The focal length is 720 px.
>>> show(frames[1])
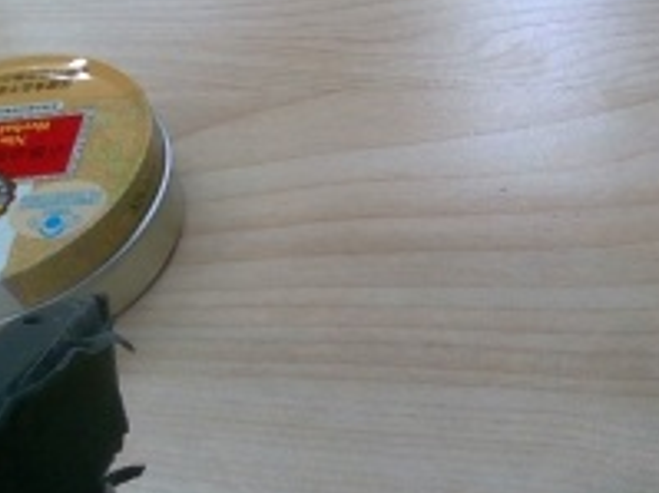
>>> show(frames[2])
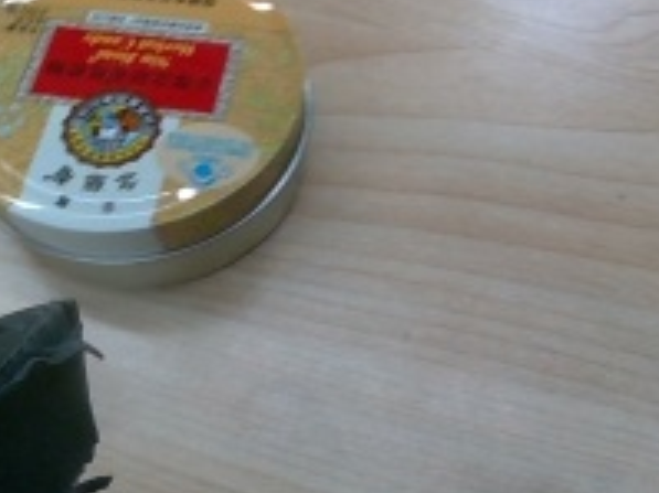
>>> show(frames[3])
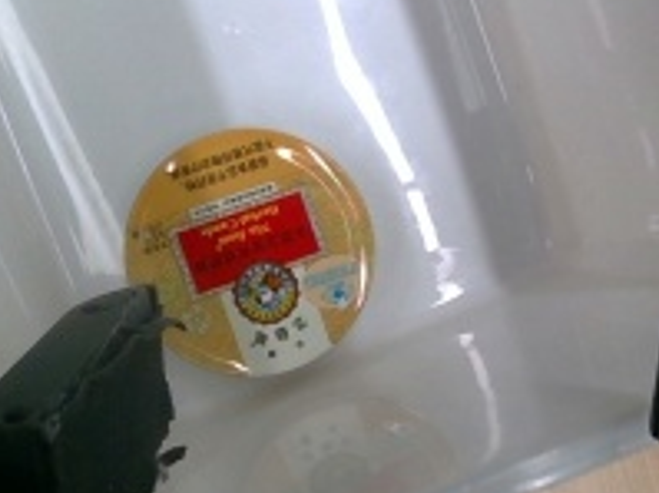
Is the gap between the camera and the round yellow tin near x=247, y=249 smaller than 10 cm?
No.

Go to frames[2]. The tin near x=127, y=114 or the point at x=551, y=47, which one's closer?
The tin near x=127, y=114.

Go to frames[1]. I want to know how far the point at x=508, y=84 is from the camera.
18.0 cm.

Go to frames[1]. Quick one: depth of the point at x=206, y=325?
14.4 cm.

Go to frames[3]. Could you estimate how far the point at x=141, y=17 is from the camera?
22.4 cm.

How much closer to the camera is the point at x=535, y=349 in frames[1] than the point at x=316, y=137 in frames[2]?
3.6 cm.

